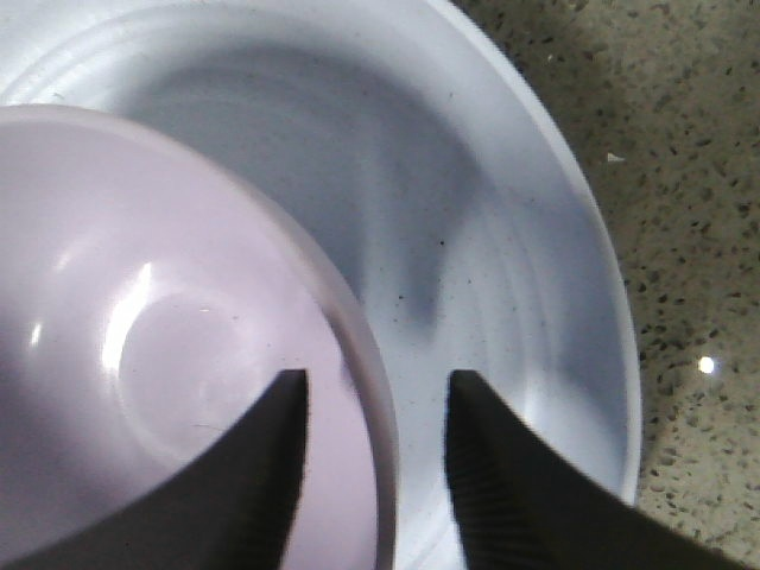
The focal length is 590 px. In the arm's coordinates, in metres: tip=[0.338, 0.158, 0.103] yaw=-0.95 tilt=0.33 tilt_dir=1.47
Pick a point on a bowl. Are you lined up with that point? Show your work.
Bowl: at (162, 287)
Going straight down, the gripper lands at: (401, 377)
Offset right in the image ≈ -0.065 m
Offset up in the image ≈ 0.018 m
Image right, in the arm's axes = (cos(yaw), sin(yaw)) = (cos(-0.95), sin(-0.95)) = (0.582, -0.813)
Image up, in the arm's axes = (-sin(yaw), cos(yaw)) = (0.813, 0.582)
Move = offset right × image right + offset up × image up = -0.065 × (0.582, -0.813) + 0.018 × (0.813, 0.582) = (-0.023, 0.063) m
Goal = tip + move = (0.338, 0.158) + (-0.023, 0.063) = (0.315, 0.221) m
Length of the move = √((-0.023)² + 0.063²) = 0.067 m
Lined up (within 0.02 m)? 0.067 ≥ 0.02, so no
